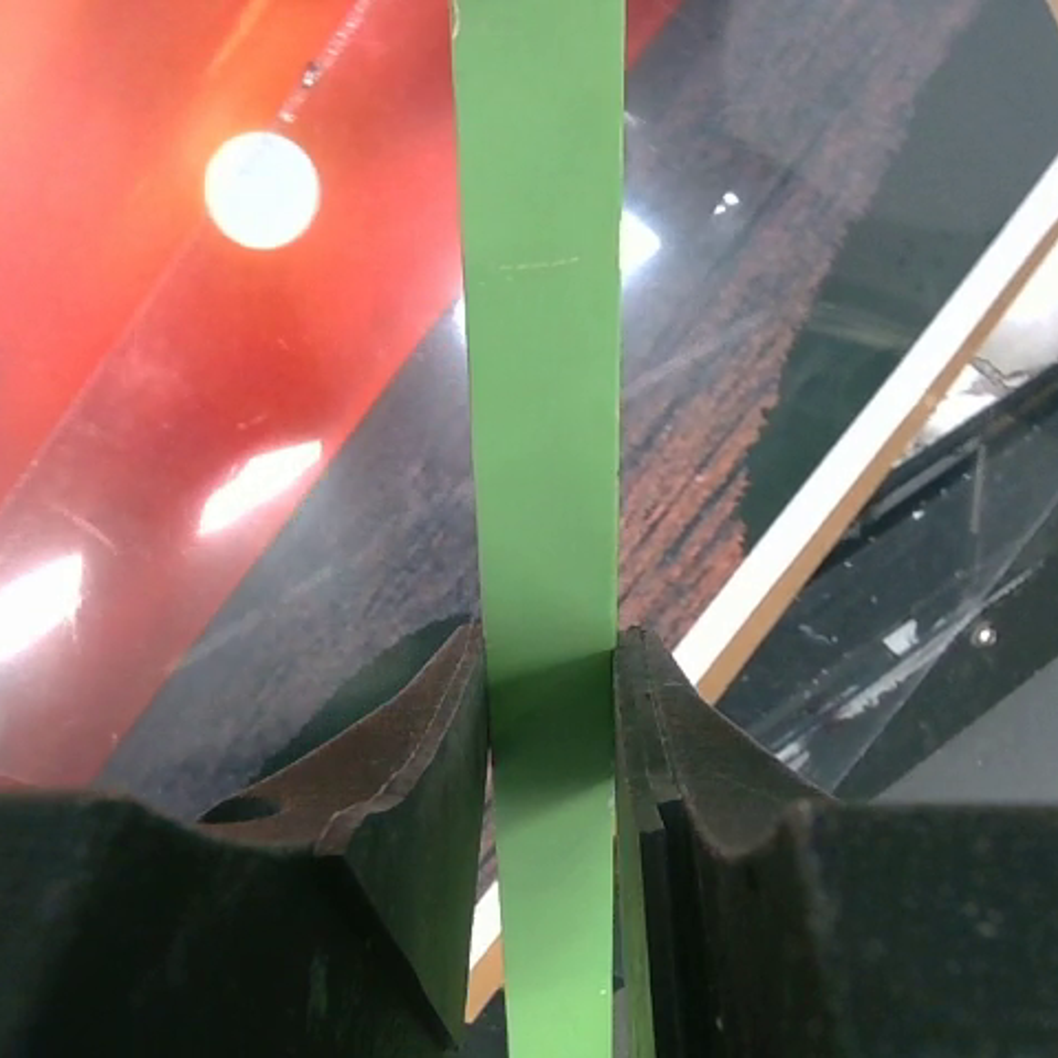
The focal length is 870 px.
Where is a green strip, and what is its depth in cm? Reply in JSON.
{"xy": [536, 60], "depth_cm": 10.3}
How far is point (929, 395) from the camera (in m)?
0.309
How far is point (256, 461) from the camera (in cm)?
22.0
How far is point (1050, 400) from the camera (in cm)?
33.9
